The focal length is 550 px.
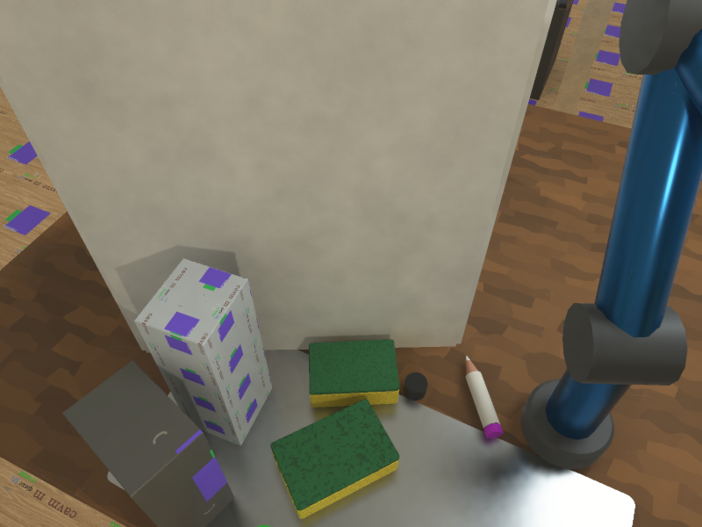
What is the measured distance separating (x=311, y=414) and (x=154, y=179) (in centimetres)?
31.3

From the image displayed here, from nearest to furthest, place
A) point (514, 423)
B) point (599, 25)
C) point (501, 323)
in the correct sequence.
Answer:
1. point (514, 423)
2. point (501, 323)
3. point (599, 25)

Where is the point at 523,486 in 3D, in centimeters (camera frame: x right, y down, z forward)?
(17.9, 23.1, 57.5)

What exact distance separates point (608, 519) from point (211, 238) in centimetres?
48.1

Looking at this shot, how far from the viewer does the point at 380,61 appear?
0.394m

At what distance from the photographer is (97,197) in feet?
1.591

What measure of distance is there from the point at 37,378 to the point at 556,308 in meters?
0.650

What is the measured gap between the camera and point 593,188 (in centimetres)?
87.6

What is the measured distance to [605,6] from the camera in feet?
5.825

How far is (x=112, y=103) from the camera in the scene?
16.32 inches

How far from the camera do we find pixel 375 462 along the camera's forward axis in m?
0.558

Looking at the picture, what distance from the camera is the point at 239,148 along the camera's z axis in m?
0.449

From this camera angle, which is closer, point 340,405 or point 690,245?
point 340,405

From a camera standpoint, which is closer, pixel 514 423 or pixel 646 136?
pixel 646 136

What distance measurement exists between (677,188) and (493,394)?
0.327 meters

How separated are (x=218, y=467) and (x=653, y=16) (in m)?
0.491

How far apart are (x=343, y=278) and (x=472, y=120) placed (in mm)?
220

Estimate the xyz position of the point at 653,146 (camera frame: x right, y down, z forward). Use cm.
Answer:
(21.7, -8.4, 39.7)

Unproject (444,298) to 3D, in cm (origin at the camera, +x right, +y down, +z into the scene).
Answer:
(10.3, 3.8, 61.0)

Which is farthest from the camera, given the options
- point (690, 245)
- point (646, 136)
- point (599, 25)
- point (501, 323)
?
point (599, 25)

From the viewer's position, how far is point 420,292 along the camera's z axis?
1.969 feet

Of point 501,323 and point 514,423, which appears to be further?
point 501,323

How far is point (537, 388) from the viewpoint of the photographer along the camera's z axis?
61.1 cm
